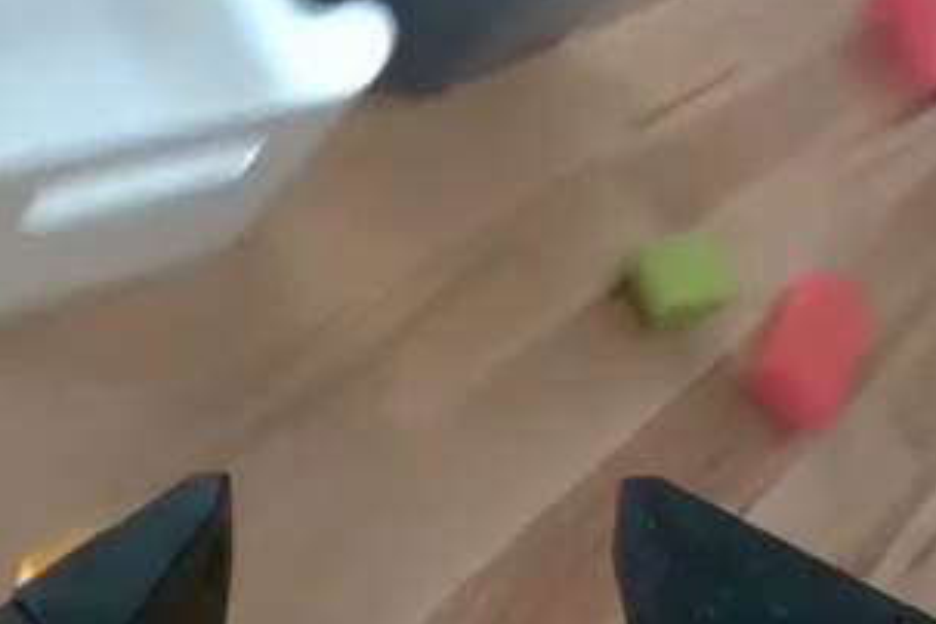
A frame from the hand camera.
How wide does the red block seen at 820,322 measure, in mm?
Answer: My estimate is 36 mm.
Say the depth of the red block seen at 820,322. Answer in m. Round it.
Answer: The red block seen at 820,322 sits about 0.37 m away.
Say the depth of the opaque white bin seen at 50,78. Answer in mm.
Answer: The opaque white bin seen at 50,78 sits about 304 mm away.
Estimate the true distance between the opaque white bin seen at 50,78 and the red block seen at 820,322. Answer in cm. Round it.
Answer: Close to 28 cm.
